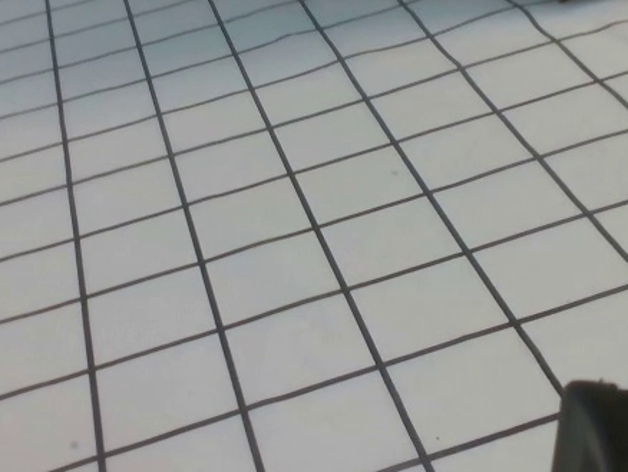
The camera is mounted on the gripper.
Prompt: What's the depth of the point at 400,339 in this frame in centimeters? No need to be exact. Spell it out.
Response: thirty centimetres

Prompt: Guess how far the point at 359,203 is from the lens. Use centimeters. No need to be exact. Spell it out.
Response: thirty-five centimetres

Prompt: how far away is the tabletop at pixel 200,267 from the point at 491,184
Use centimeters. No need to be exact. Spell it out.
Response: twelve centimetres

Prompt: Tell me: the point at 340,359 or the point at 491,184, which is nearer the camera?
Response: the point at 340,359

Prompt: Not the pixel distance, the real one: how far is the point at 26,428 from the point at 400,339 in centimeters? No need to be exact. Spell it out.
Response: thirteen centimetres

